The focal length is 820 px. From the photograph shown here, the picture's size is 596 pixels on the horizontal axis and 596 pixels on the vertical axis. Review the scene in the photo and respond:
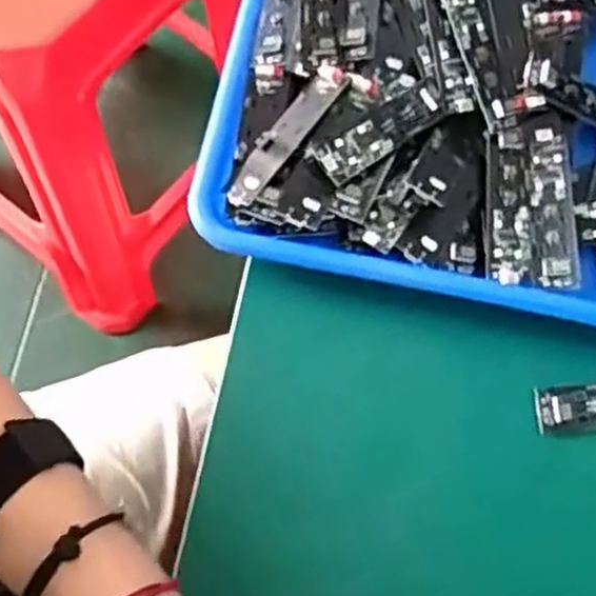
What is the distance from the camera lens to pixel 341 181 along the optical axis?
1.386ft

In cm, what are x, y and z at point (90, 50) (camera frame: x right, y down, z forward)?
(-19.8, -23.5, 77.8)

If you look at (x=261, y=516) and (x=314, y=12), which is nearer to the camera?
(x=261, y=516)

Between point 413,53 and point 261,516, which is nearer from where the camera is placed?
point 261,516

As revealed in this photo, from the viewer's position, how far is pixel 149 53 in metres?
1.321

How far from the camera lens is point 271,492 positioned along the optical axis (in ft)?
1.386

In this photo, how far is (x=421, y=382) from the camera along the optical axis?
432mm

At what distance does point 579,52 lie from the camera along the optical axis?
47.5 cm

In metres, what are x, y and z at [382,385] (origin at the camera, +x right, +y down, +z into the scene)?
(0.044, 0.046, 0.434)

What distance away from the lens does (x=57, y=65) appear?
0.767m

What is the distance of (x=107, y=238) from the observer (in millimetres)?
1005

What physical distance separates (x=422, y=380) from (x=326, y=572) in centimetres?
10.9

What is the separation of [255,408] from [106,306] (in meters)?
0.772

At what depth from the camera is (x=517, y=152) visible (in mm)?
457

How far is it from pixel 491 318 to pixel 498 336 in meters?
0.010

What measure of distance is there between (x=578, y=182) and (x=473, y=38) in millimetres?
99

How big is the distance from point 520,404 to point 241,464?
147mm

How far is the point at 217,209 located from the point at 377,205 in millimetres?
86

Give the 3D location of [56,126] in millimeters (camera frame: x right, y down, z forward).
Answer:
(-247, -175, 835)

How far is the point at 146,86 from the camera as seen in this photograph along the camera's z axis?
1.352 metres
